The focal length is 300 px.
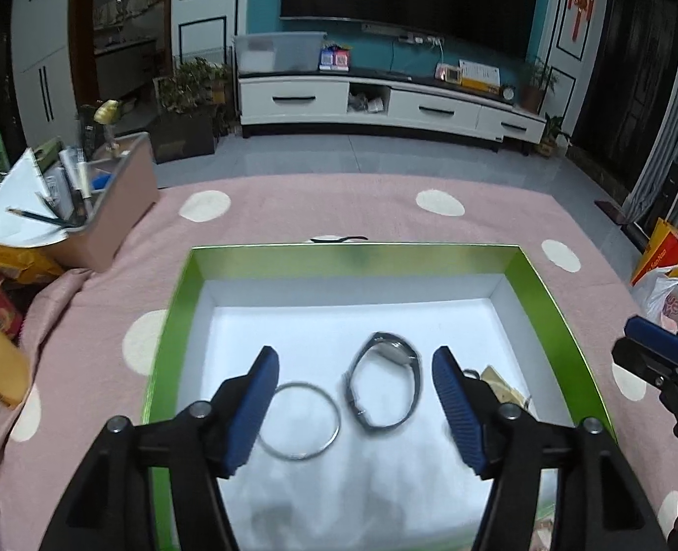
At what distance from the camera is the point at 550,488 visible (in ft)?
0.48

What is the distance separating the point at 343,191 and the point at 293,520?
1.228ft

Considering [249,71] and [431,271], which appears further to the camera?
[249,71]

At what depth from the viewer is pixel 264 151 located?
1.49 metres

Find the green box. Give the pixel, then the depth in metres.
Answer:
(172,325), 0.169 metres

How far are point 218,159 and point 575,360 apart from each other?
5.398 feet

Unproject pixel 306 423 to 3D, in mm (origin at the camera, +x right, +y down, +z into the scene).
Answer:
(-24, 105, 197)

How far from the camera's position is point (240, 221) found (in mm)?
353

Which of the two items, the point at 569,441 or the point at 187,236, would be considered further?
the point at 187,236

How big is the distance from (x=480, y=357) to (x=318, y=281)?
15.5cm

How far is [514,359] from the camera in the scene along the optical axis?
9.27 inches

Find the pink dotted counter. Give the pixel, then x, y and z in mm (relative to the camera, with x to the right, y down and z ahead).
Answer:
(330, 206), at (-12, -88, 381)

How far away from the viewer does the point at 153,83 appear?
253.5cm

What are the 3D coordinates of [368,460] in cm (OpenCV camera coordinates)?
(1.9, 12.7, 18.0)

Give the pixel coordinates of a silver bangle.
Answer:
(300,419)

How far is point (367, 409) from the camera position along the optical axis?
207 millimetres

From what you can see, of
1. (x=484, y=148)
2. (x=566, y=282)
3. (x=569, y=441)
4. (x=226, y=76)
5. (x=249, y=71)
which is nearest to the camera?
(x=569, y=441)

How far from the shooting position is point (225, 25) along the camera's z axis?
1.27 metres

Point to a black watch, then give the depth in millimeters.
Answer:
(385, 387), 220 millimeters

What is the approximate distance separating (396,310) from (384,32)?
6.372ft

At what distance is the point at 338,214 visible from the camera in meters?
0.37
